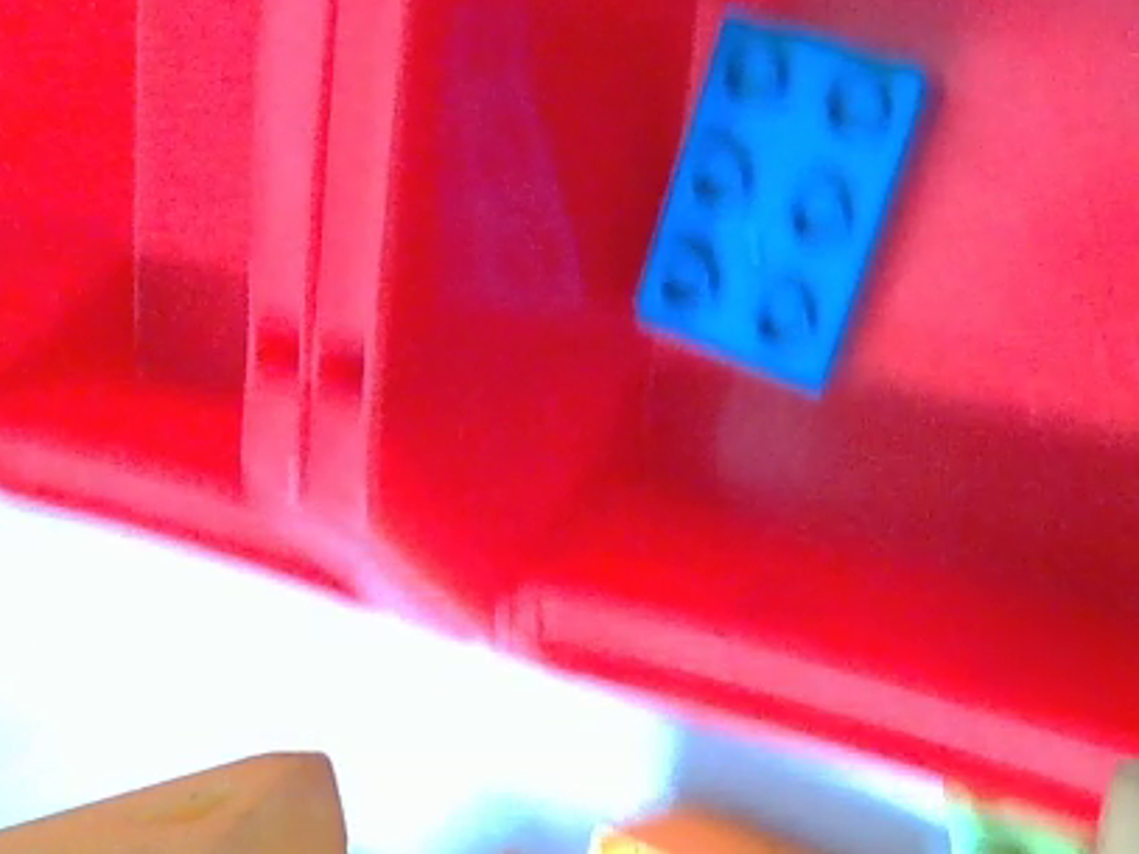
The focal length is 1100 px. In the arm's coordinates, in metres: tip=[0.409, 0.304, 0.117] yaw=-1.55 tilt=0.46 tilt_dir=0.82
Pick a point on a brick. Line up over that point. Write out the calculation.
Brick: pixel (784, 203)
Going straight down, the gripper lands at: (898, 563)
Error right in the image: about -0.018 m
Error up in the image: about 0.055 m
Image right, in the arm's axes = (cos(yaw), sin(yaw)) = (cos(-1.55), sin(-1.55)) = (0.021, -1.000)
Image up, in the arm's axes = (-sin(yaw), cos(yaw)) = (1.000, 0.021)
Move = error right * image right + error up * image up = -0.018 * (0.021, -1.000) + 0.055 * (1.000, 0.021) = (0.055, 0.019) m
Goal = tip + move = (0.409, 0.304) + (0.055, 0.019) = (0.464, 0.323) m
Distance to move = sqrt(0.055^2 + 0.019^2) = 0.058 m
Lined up before the move (within 0.02 m)? 0.058 >= 0.02, so no
